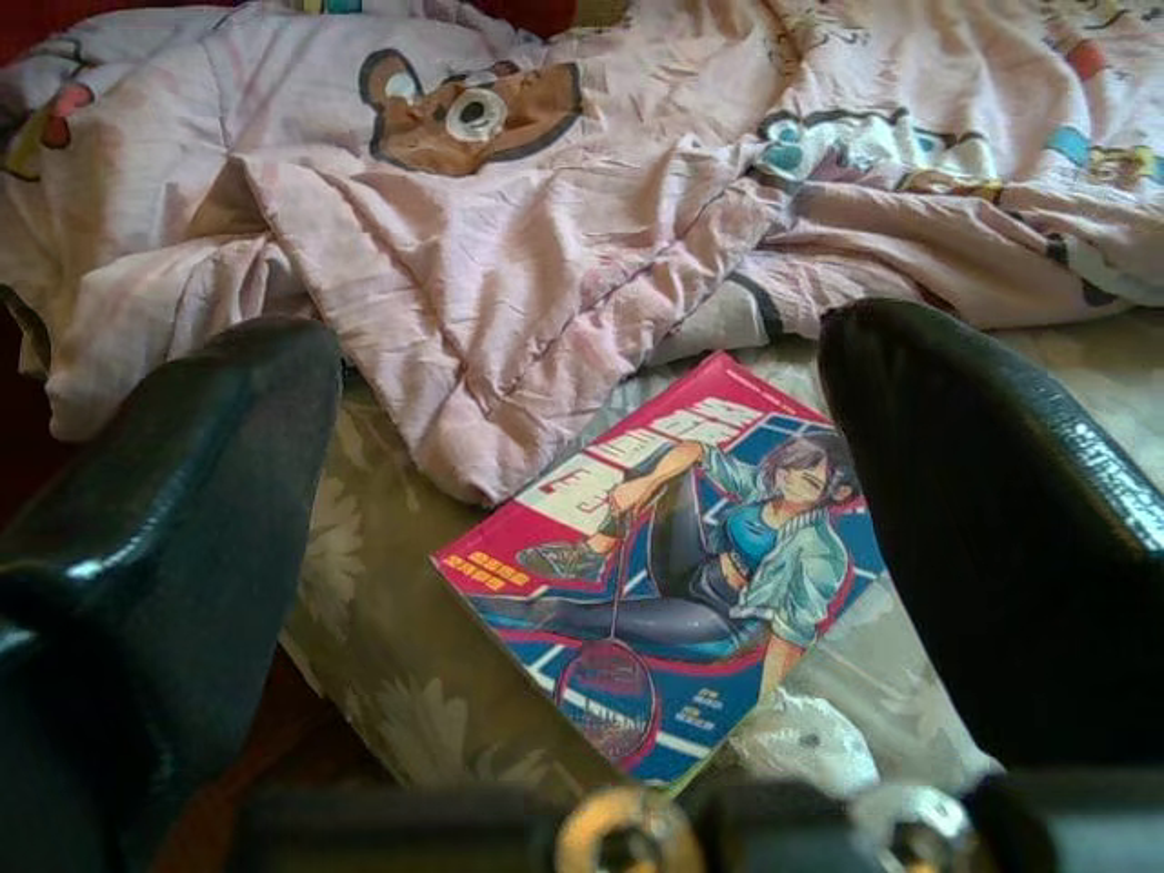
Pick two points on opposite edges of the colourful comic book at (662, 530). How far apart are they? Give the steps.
Actual size ≈ 12.6 cm
Opposite edges: (589, 444), (784, 672)
Size in the image = √((784 − 589)² + (672 − 444)²) = 300 px
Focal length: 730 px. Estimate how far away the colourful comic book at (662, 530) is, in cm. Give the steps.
Distance = focal length × actual size ÷ size in the image = 730 × 12.6 ÷ 300 = 30.7 cm
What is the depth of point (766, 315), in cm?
37.2
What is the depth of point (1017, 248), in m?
0.376
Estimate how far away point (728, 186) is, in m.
0.411
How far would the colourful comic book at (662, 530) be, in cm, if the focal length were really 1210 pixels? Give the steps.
Distance = focal length × actual size ÷ size in the image = 1210 × 12.6 ÷ 300 = 50.8 cm
